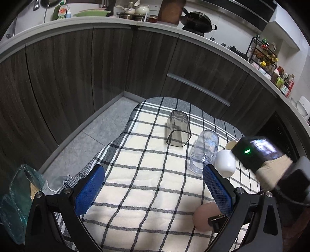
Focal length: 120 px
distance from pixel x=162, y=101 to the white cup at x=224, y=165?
Roughly 33.9 cm
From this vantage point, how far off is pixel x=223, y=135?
Roughly 43.3 cm
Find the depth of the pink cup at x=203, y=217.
Roughly 18.2 cm
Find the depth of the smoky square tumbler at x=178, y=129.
Roughly 29.7 cm
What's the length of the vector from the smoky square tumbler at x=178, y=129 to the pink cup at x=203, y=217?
Roughly 22.0 cm
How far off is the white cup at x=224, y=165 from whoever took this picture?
Roughly 26.9 cm
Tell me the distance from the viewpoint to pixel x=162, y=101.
Roughly 48.0 cm
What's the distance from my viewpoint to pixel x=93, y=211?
Roughly 17.7 cm
